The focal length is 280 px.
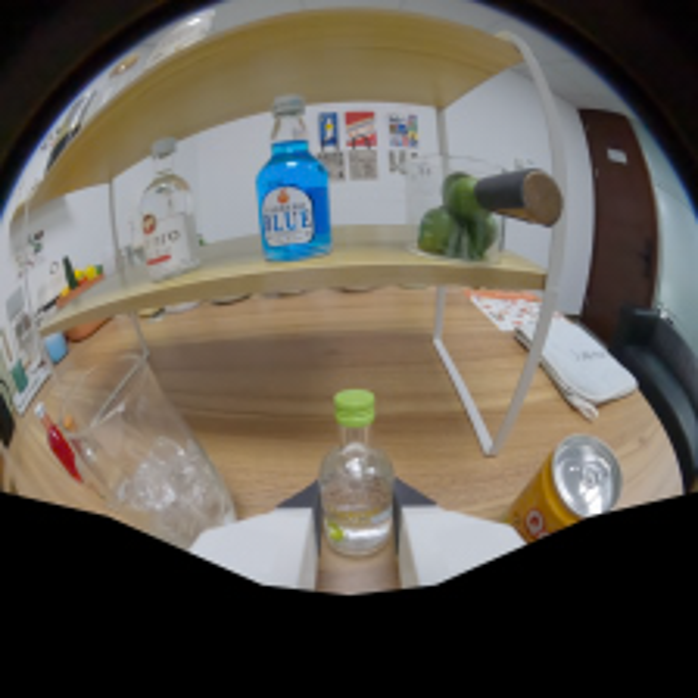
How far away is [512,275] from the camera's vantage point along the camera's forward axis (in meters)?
0.119

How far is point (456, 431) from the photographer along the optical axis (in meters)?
0.229

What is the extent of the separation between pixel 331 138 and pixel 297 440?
6.338 feet

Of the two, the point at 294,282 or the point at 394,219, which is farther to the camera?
the point at 394,219

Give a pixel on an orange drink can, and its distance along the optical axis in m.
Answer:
(559, 490), 0.075 m

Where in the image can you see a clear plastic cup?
(144, 462)

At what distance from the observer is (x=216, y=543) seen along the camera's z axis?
63mm

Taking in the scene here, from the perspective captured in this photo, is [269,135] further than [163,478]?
Yes

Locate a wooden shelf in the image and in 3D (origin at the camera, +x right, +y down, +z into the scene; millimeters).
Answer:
(313, 260), at (-18, -46, 131)

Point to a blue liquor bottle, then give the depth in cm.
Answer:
(291, 204), 11.5 cm

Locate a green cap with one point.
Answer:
(353, 409)

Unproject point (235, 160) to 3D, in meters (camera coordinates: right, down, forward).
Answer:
(-0.811, -1.359, 1.450)

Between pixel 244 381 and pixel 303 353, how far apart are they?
88mm

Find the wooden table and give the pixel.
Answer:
[313, 397]

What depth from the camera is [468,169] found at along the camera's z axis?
0.095 meters

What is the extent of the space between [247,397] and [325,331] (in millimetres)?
168

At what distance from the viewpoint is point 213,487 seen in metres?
0.122

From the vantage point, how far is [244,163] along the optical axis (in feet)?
4.829

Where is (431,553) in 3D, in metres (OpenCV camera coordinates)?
(0.025, 0.061, 0.063)

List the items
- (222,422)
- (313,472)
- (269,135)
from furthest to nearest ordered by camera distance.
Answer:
1. (269,135)
2. (222,422)
3. (313,472)

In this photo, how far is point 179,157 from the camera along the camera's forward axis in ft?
3.878

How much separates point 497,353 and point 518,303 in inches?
9.37

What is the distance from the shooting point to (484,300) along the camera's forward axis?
503 mm
